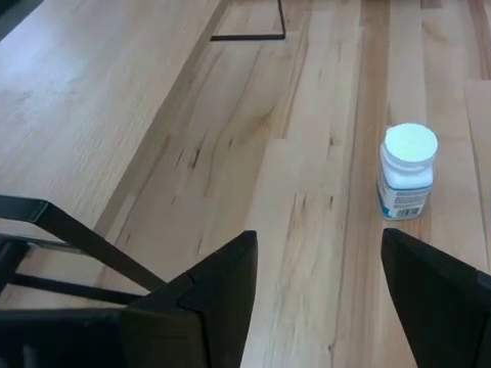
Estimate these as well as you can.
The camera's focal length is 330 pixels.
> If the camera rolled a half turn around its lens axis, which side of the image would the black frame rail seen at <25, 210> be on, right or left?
right
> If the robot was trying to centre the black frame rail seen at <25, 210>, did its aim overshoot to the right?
yes
